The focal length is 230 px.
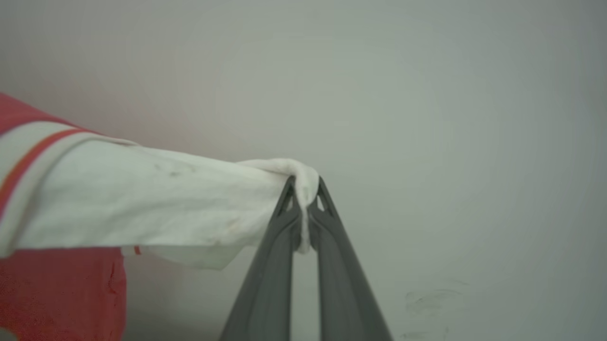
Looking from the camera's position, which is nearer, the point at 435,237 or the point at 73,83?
the point at 73,83

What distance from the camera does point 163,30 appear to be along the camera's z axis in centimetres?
23.6

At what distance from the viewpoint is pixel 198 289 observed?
36.9 cm

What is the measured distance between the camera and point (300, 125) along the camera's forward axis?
271mm

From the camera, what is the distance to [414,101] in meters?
0.260

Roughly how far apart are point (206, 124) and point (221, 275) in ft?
0.773

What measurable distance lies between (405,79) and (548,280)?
0.428m

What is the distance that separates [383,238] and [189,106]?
0.308 metres

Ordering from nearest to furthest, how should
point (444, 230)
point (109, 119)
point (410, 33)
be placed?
point (410, 33) < point (109, 119) < point (444, 230)

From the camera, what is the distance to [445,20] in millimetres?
230

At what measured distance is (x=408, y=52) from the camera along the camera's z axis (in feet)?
0.793

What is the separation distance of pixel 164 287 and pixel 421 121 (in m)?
0.454

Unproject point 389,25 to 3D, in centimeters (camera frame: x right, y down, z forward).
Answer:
(8.9, -14.6, 23.3)

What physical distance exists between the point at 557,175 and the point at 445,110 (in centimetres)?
19.4

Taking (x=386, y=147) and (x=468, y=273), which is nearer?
(x=386, y=147)

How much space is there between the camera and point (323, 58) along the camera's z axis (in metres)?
0.245

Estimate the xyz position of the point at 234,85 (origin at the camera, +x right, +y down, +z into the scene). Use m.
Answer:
(-0.075, -0.092, 0.256)

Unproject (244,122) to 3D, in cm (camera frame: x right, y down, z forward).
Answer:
(-6.7, -5.4, 27.1)

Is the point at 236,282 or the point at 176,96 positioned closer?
the point at 176,96

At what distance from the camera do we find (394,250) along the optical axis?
0.338m

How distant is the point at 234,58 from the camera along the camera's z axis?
0.806ft

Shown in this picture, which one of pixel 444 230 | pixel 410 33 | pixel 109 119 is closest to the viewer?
pixel 410 33

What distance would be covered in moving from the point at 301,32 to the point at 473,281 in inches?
17.39
